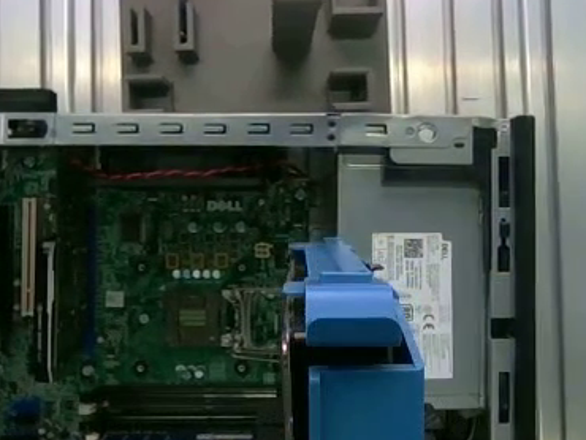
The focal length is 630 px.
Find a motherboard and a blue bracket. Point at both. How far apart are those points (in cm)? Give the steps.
Motherboard: pixel (133, 307), depth ≈ 46.8 cm
Blue bracket: pixel (365, 407), depth ≈ 11.4 cm
Offset across the image ≈ 14.4 cm
Depth offset = 46.8 − 11.4 = 35.4 cm
Total distance = √(offset across the image² + depth offset²) = √(14.4² + 35.4²) = 38.2 cm
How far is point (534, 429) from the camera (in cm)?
32.1
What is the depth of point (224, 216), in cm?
47.2
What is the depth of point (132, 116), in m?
0.316
